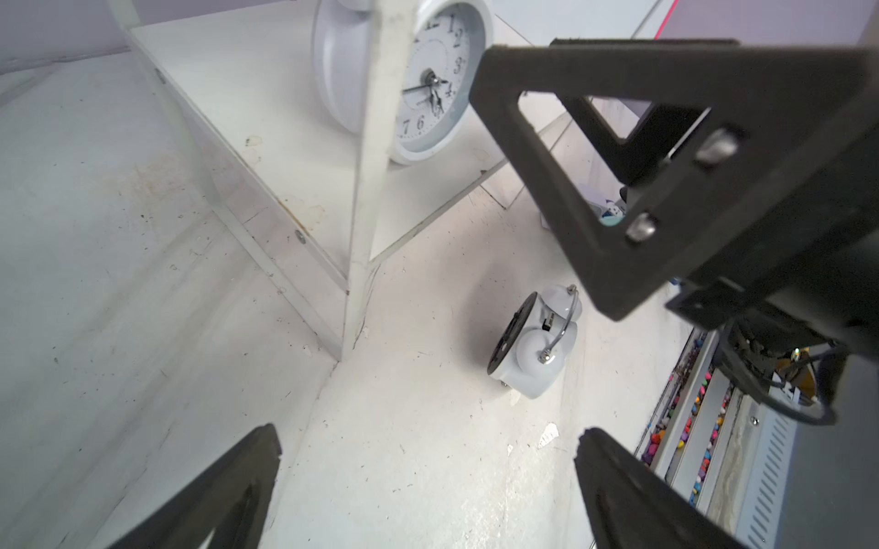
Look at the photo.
how should the end effector move to reach the clock at (x=453, y=24), relative to itself Answer: The clock at (x=453, y=24) is 1.0 cm right, 12.0 cm up and 11.8 cm forward.
